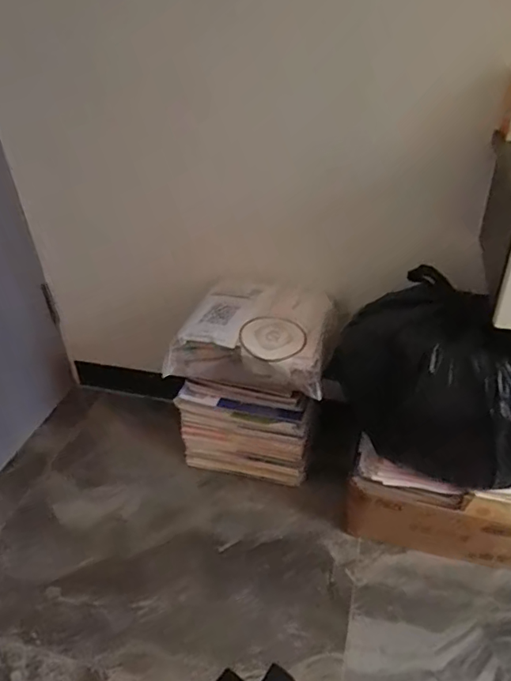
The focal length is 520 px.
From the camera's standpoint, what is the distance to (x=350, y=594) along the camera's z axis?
3.406 feet

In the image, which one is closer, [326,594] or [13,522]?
[326,594]

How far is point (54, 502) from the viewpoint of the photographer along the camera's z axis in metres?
1.237

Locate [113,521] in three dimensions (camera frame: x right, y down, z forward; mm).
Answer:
(-322, 410, 1178)

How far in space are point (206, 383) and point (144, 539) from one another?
37.2 centimetres

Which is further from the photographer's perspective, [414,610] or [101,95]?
[414,610]

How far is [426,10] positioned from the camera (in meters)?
0.587

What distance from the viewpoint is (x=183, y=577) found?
1.067 m

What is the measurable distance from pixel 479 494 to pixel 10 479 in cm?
108.4

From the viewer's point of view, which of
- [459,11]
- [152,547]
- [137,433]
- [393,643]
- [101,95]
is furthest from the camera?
[137,433]

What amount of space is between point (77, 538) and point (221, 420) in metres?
0.410

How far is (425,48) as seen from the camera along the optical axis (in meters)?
0.640

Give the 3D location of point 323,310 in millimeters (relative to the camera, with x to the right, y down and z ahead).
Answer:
(147, -65, 1115)

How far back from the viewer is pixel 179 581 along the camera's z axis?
1.061 meters

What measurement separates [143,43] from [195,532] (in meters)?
1.071

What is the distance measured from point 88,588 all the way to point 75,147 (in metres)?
1.000

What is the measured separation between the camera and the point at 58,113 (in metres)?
0.256

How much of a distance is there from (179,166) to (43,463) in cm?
111.2

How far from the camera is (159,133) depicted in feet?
1.202

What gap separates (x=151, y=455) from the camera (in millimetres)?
1330

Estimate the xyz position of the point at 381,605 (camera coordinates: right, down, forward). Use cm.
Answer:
(24.7, 52.1, 101.8)

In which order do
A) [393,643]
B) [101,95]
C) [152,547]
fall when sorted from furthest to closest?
[152,547]
[393,643]
[101,95]

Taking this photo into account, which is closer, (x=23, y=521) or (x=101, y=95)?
(x=101, y=95)
